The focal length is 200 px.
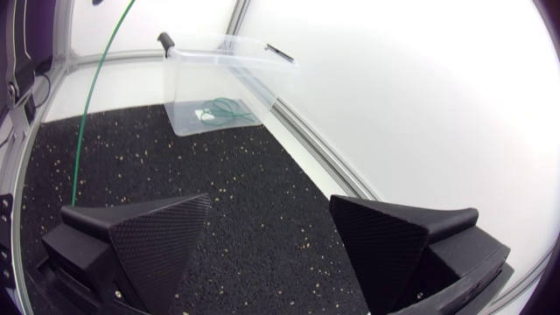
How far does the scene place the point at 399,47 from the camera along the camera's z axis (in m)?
0.331

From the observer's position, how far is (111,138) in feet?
0.975

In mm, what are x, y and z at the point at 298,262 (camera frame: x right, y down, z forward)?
(41, 176, 265)

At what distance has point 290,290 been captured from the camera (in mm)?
226

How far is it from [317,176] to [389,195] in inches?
7.44

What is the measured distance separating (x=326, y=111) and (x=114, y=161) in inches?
19.96

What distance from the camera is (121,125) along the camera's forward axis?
0.331m

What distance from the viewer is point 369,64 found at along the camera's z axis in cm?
39.9

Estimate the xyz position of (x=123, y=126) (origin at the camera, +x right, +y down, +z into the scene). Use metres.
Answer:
(-0.310, -0.045, 0.332)

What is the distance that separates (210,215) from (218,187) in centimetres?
5.6

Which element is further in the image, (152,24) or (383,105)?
(152,24)

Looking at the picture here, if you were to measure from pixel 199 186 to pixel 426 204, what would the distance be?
18.48 inches

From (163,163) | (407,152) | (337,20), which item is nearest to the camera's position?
(163,163)

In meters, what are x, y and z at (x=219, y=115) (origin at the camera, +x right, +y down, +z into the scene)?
(-0.111, -0.067, 0.406)

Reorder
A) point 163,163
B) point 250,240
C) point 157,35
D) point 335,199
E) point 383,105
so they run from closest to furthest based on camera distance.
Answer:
point 335,199 → point 250,240 → point 163,163 → point 383,105 → point 157,35

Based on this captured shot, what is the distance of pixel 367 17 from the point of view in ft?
1.205

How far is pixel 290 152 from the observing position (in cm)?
49.3

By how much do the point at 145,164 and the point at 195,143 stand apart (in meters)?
0.114

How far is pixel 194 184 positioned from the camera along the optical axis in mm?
309

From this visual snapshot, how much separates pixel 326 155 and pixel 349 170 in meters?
0.069

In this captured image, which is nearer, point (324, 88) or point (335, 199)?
point (335, 199)

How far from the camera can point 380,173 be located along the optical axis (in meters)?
0.424

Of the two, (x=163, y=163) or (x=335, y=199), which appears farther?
(x=163, y=163)
